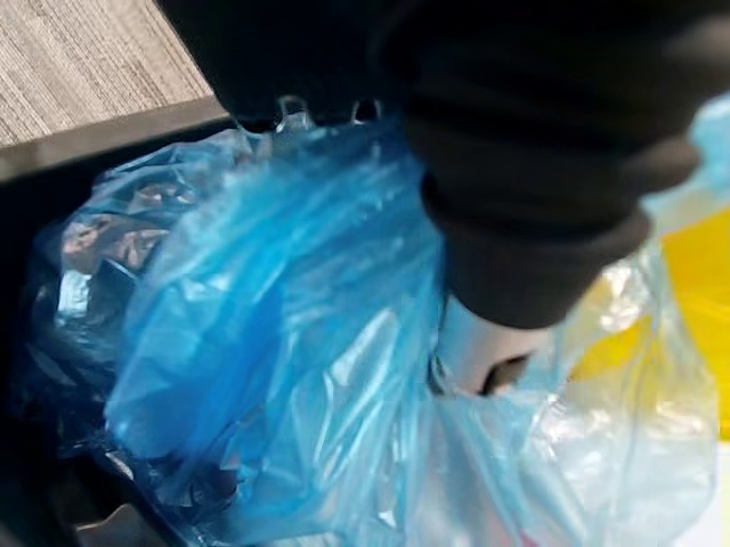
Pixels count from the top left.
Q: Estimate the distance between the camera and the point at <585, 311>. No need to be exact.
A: 11 centimetres
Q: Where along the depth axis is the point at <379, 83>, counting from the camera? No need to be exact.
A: 6 centimetres
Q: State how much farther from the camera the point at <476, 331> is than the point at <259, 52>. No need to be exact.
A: 2 centimetres
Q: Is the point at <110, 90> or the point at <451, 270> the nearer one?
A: the point at <451, 270>
